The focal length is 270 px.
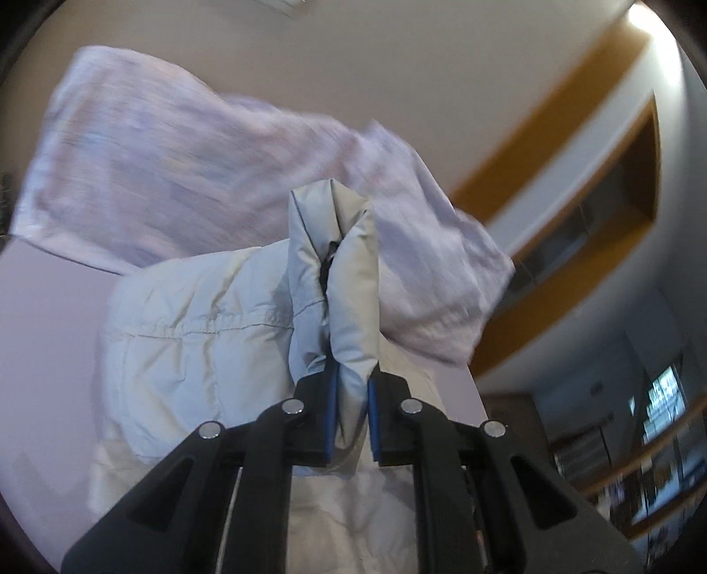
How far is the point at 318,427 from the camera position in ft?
0.235

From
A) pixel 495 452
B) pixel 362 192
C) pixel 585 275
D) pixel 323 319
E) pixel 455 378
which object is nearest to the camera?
pixel 495 452

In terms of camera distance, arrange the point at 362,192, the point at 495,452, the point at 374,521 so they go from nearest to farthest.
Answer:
the point at 495,452 → the point at 374,521 → the point at 362,192

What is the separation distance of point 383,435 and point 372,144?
1.559 feet

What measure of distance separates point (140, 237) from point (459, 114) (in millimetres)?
619

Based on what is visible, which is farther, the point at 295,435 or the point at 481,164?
the point at 481,164

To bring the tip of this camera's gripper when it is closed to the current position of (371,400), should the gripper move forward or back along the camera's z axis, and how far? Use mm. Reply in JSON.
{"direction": "back", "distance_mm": 47}

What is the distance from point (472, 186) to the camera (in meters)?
0.586

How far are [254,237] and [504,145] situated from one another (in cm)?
58.5

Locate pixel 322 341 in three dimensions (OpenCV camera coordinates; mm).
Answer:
(-11, 20, 104)

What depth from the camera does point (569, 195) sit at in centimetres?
61.4

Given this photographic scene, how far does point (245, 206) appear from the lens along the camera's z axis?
362 millimetres

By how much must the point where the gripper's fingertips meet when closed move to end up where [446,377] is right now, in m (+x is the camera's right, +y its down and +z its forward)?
(0.268, 0.217, 0.577)

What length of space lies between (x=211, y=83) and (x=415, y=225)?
46.3 centimetres

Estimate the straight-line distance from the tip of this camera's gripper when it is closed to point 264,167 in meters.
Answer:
0.331

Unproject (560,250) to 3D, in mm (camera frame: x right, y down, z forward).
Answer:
(1377, -255, 1398)

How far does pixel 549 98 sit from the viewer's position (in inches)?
15.96

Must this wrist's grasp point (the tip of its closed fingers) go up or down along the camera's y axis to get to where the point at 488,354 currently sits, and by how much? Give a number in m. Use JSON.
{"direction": "down", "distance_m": 0.423}

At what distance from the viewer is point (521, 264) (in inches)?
54.68

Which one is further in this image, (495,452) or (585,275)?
(585,275)

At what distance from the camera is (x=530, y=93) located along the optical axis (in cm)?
40.2

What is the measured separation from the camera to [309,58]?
34.1cm

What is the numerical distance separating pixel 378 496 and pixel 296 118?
57.1cm

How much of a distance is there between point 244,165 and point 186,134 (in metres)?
0.100

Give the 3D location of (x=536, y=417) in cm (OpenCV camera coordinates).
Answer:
(265.5, 186.4, 293.1)

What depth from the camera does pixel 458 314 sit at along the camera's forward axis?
0.652 metres

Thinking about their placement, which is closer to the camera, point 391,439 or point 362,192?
point 391,439
